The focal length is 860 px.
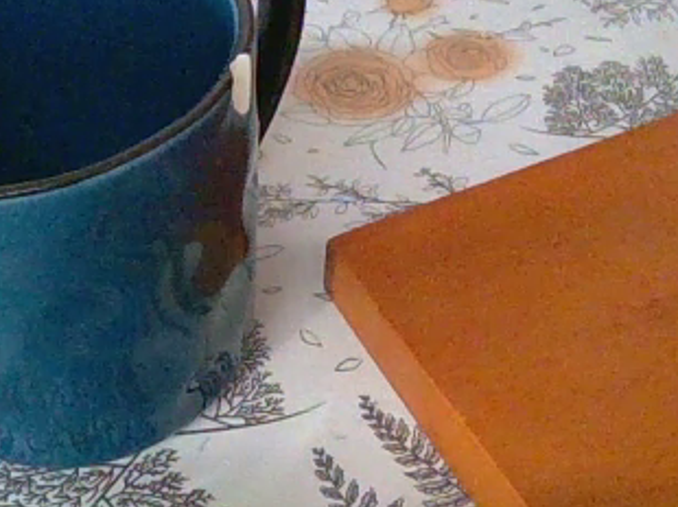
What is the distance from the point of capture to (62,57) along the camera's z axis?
18.4 cm

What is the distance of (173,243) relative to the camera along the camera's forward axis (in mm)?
142

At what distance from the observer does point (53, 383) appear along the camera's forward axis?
5.93 inches

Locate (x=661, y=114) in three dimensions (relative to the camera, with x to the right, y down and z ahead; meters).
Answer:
(0.100, -0.043, 0.277)

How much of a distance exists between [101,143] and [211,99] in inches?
2.92

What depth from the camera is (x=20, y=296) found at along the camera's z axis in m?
0.131

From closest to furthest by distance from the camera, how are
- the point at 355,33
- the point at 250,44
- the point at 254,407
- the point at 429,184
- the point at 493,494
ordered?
the point at 250,44, the point at 493,494, the point at 254,407, the point at 429,184, the point at 355,33

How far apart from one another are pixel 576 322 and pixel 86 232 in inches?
4.65

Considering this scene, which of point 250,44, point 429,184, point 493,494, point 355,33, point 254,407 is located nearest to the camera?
point 250,44

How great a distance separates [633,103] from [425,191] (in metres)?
0.082

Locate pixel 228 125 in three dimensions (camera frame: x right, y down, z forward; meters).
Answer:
(-0.018, -0.021, 0.140)

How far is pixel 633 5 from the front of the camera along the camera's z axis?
324 millimetres

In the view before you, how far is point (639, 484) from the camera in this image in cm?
16.9

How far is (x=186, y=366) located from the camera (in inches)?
6.71

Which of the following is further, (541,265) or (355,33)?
(355,33)

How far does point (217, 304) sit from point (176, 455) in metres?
0.040

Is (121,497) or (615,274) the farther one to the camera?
(615,274)

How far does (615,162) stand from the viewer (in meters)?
0.237

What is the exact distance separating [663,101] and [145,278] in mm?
203

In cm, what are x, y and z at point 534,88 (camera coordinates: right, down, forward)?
(6.3, -5.3, 28.6)

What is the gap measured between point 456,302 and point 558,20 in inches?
6.17

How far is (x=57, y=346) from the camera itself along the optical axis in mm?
143

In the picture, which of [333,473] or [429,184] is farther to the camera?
[429,184]
